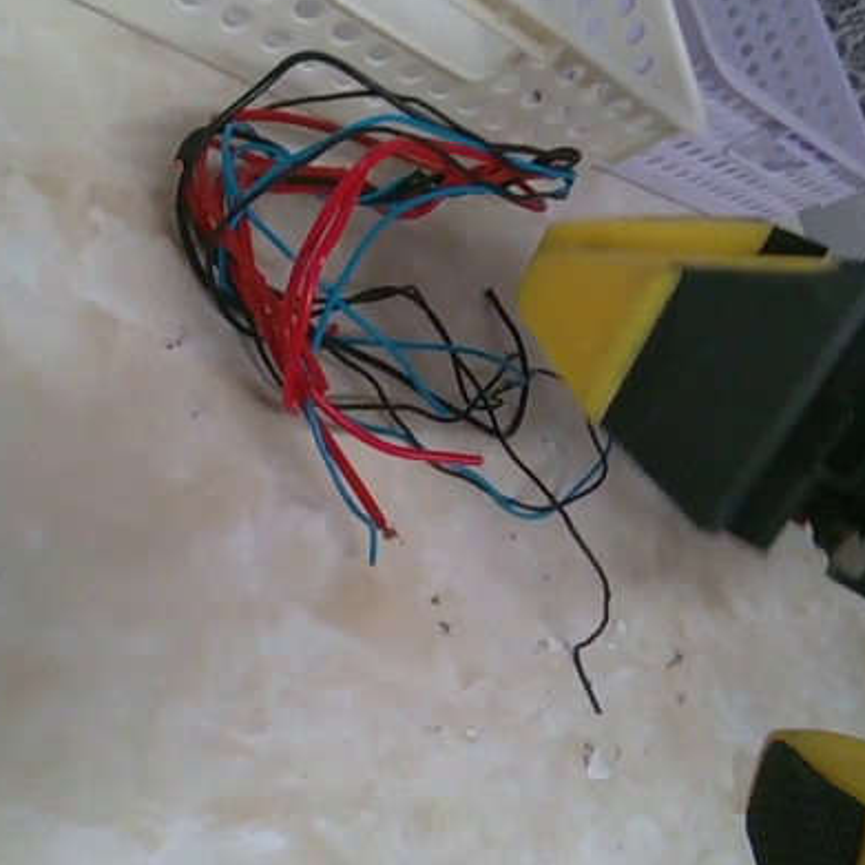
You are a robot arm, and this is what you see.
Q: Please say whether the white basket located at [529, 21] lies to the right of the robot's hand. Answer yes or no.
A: Yes.
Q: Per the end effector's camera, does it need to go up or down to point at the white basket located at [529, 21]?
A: Up.
